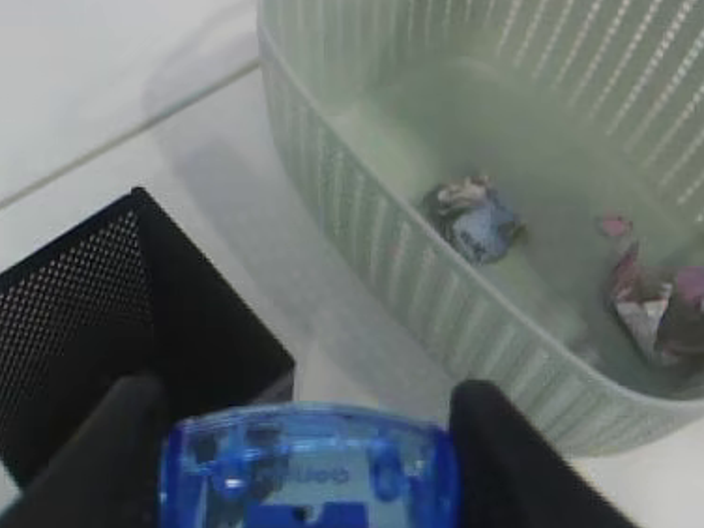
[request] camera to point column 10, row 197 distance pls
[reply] roughly 373 millimetres
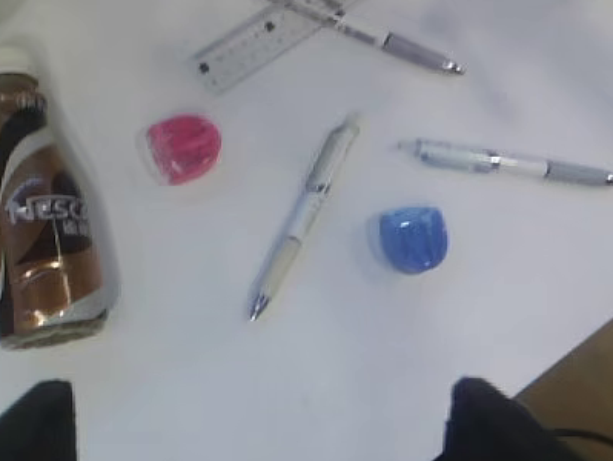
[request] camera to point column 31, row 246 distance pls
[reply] roughly 365 millimetres
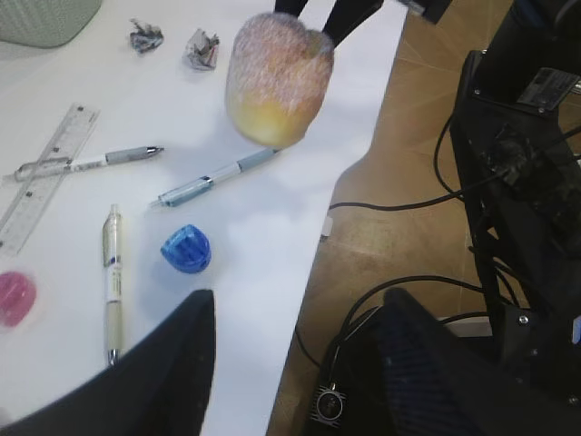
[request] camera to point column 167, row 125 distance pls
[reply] roughly 480 millimetres
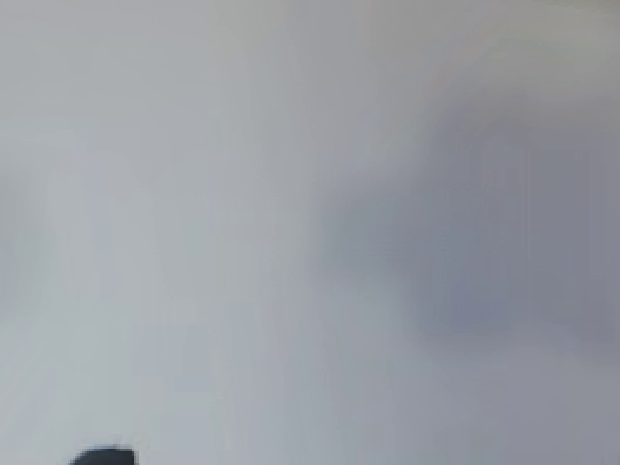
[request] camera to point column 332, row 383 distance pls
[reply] roughly 297 millimetres
